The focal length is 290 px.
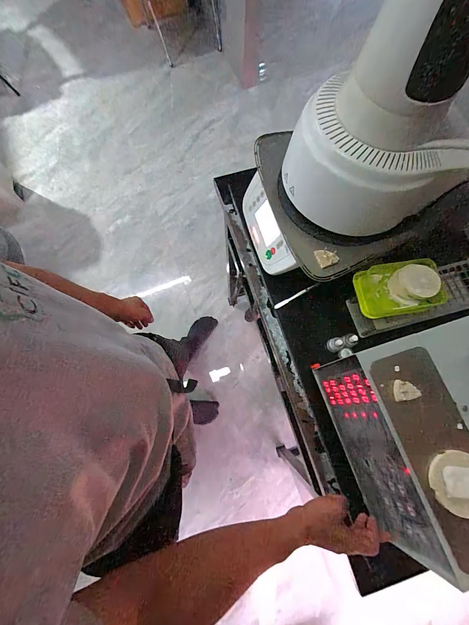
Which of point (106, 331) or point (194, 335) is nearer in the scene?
point (106, 331)

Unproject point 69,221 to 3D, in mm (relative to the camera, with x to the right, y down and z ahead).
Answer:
(-888, -490, 1549)

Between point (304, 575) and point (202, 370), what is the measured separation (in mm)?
962

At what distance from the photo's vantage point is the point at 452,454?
400 mm

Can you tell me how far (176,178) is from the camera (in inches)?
68.22

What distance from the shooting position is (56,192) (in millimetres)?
1665

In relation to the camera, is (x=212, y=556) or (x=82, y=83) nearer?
(x=212, y=556)

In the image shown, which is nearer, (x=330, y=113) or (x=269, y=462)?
(x=330, y=113)

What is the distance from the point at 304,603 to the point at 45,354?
1.53 meters

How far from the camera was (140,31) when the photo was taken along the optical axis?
2011 millimetres

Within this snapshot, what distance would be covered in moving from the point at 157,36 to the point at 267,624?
10.439ft

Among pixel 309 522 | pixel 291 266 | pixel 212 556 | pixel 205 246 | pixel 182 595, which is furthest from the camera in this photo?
pixel 205 246

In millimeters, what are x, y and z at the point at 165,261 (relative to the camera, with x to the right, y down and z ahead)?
(-372, -275, 1561)

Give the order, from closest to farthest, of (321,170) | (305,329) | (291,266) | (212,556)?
(212,556) < (321,170) < (291,266) < (305,329)

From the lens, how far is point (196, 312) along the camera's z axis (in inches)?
57.28

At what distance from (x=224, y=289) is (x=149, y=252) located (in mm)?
464

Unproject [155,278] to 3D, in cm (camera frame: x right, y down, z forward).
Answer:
(-41.3, -18.0, 151.3)

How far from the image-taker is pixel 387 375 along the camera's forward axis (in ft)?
1.44

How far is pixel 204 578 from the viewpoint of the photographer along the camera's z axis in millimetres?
364

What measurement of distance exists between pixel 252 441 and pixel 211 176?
1.48 m

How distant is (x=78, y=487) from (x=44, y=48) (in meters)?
2.83

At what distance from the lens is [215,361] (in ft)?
4.60

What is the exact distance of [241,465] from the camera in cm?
127.8
